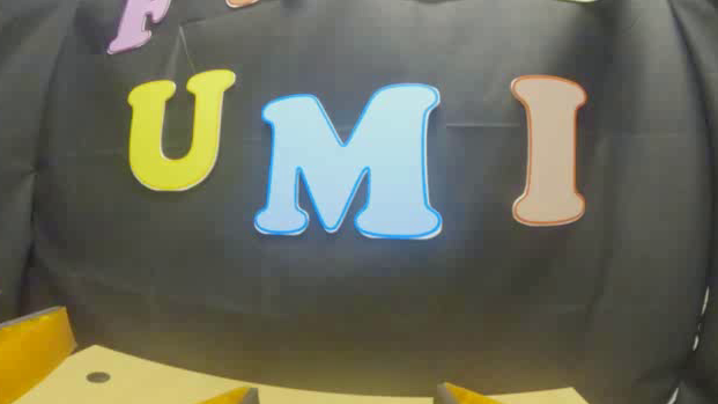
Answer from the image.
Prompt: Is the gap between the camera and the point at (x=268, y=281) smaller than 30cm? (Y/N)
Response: N

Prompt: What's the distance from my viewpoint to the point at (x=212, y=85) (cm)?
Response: ~74.9cm

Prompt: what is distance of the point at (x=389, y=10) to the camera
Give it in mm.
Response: ~696mm

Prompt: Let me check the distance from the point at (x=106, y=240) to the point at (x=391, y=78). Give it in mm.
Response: ~782mm

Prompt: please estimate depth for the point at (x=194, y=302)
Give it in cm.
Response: ~71.3cm

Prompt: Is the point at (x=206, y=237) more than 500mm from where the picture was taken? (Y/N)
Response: Y

